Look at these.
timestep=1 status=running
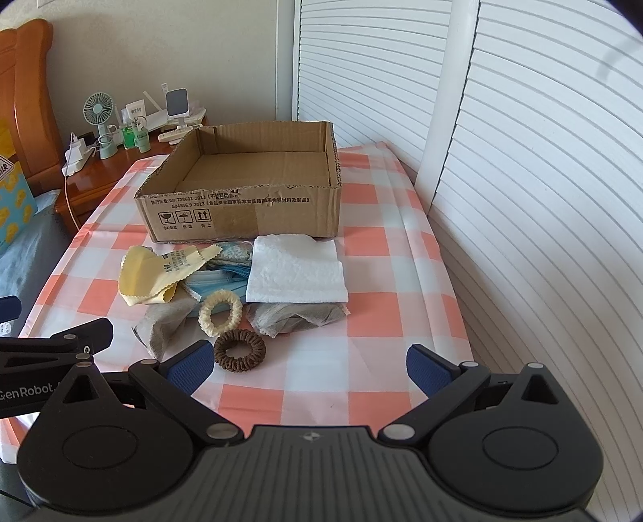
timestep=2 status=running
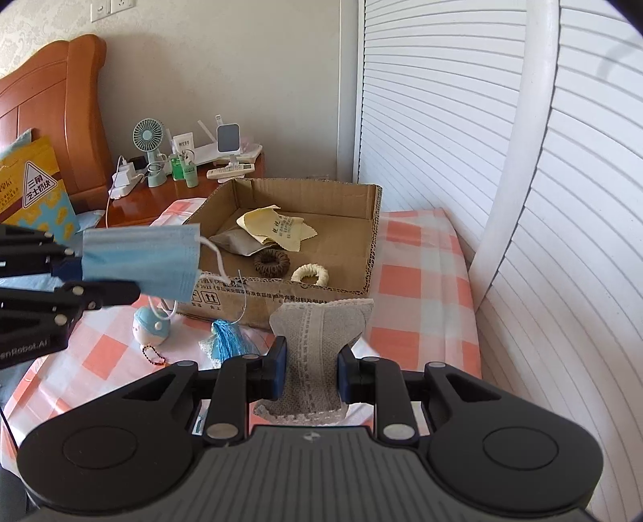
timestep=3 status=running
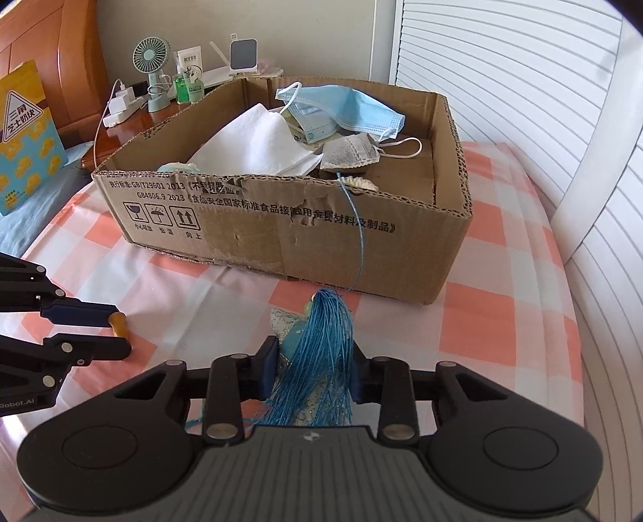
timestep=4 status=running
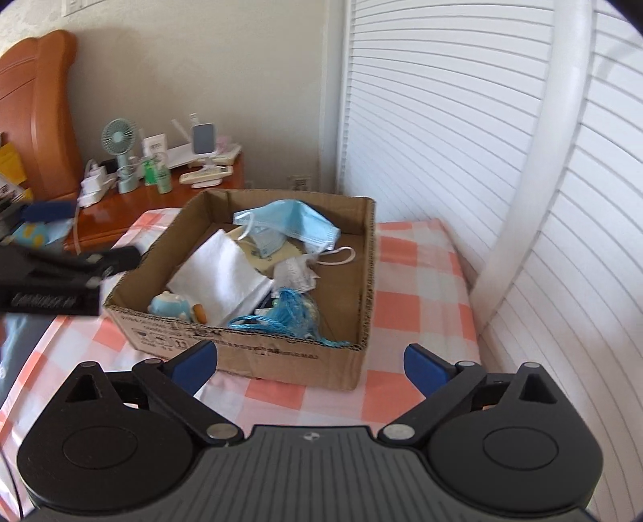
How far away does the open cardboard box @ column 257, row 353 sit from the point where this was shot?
~23.9 cm
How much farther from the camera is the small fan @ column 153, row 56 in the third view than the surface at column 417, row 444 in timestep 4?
46.7 cm
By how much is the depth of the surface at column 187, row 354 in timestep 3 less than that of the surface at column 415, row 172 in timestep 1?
37.1 cm
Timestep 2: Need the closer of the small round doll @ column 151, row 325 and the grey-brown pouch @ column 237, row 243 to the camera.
The small round doll
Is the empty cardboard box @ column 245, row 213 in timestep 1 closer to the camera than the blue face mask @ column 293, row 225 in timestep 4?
Yes
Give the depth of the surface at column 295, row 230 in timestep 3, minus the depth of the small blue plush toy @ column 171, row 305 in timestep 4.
-11.3 cm
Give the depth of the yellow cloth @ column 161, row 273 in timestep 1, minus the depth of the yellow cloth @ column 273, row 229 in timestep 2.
-14.5 cm
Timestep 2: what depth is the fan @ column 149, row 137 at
~71.6 cm
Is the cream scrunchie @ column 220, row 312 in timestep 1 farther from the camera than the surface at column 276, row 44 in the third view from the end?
No
